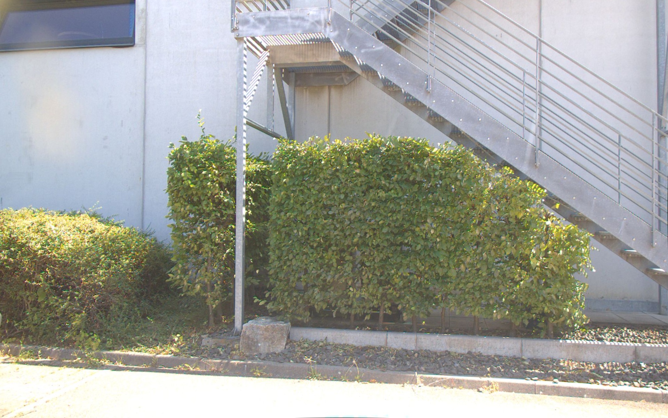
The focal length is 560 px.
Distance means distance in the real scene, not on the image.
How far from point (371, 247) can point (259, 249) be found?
153 centimetres

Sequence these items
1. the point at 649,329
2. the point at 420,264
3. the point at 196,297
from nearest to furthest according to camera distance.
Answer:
1. the point at 420,264
2. the point at 649,329
3. the point at 196,297

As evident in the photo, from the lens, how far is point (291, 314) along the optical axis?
5.74 metres

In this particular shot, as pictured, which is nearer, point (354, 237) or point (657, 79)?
point (354, 237)

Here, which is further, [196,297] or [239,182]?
[196,297]

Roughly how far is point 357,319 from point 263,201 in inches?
70.4

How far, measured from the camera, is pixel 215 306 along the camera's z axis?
6067 mm

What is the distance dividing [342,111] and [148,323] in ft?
12.3

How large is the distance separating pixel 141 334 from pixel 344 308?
2.16 metres

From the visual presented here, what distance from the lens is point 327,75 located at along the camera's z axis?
797 centimetres

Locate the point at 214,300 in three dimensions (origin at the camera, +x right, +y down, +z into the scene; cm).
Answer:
(-133, 96, 597)

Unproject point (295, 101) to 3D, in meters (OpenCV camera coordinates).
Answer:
(-0.62, -1.41, 7.97)

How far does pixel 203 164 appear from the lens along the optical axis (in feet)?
19.4

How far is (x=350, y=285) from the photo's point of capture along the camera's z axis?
20.9ft

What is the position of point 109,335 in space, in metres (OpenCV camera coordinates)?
(-2.39, 1.29, 5.85)

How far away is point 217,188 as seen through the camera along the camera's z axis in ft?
19.5

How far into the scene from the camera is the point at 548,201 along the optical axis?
6081mm

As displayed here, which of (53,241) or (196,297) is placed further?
(196,297)

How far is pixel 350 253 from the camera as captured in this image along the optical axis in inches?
223

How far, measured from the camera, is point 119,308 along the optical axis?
19.3 feet

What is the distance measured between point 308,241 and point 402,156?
1.24m

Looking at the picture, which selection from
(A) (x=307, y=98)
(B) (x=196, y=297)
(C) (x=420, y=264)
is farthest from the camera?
(A) (x=307, y=98)

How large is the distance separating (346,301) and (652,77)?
4933mm
